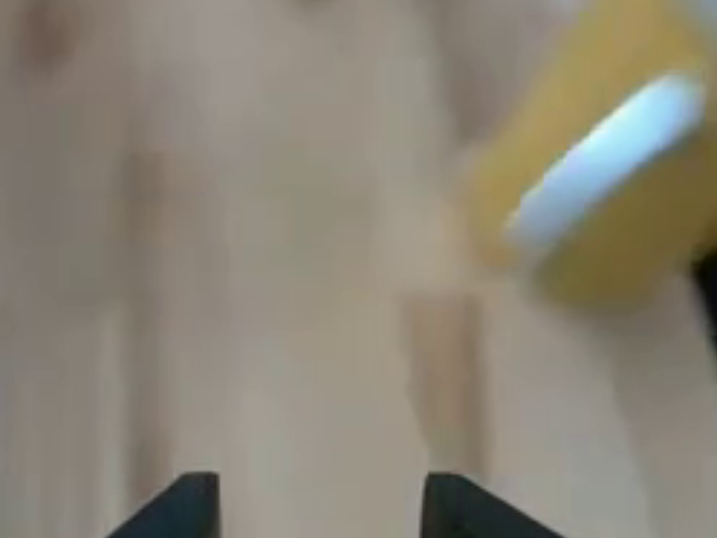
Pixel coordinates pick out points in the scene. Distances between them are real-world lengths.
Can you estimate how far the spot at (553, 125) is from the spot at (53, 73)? 16.3 cm
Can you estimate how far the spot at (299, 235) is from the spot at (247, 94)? 6.0 cm
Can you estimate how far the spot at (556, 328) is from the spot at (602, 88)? 9.3 cm
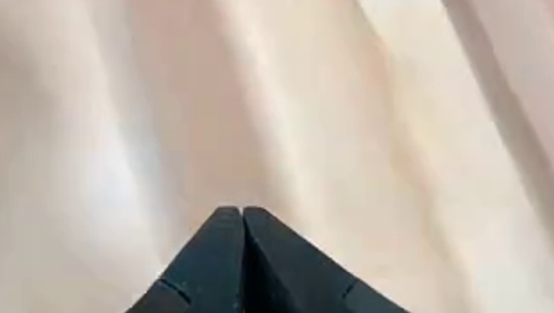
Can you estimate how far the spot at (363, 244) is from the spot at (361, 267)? 0.8 cm
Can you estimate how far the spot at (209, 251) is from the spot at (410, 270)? 13.7 cm
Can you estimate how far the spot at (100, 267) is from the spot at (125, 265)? 0.8 cm
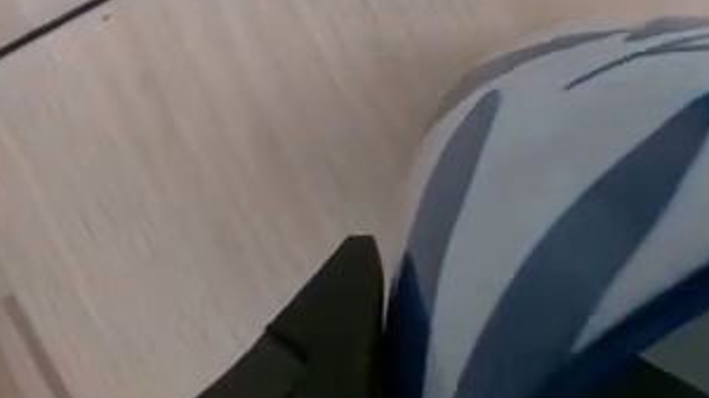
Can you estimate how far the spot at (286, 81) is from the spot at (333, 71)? 1.0 cm
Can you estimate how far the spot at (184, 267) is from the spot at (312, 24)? 6.0 cm
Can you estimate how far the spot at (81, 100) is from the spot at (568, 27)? 10.3 cm
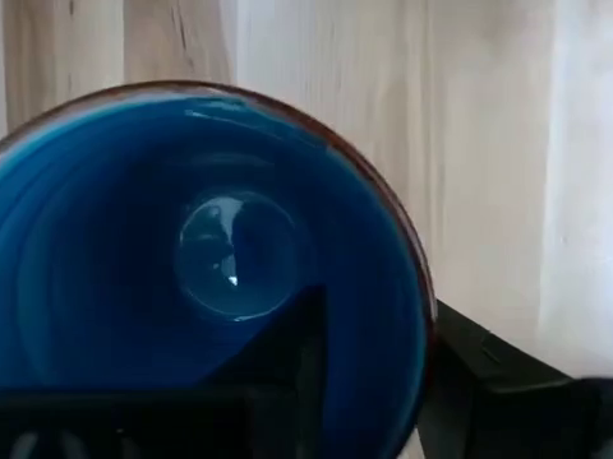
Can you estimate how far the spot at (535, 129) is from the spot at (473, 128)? 2.9 cm
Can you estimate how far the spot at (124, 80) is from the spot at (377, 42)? 10.3 cm
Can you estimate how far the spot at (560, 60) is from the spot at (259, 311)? 16.6 cm
